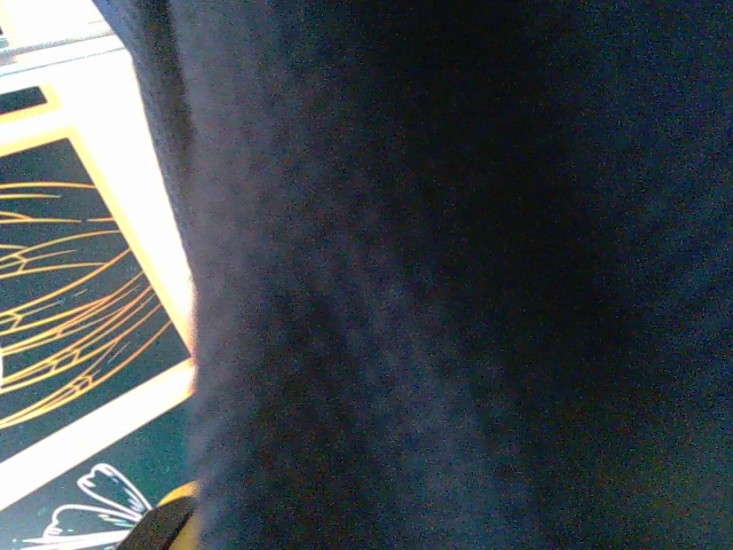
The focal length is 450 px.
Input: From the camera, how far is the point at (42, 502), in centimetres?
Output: around 49.3cm
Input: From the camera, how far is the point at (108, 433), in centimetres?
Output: around 52.7cm
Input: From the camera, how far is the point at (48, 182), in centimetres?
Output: around 53.0cm
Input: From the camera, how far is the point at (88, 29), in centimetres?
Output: around 53.8cm
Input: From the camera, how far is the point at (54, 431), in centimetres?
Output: around 50.5cm
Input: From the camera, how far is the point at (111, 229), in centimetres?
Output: around 55.3cm
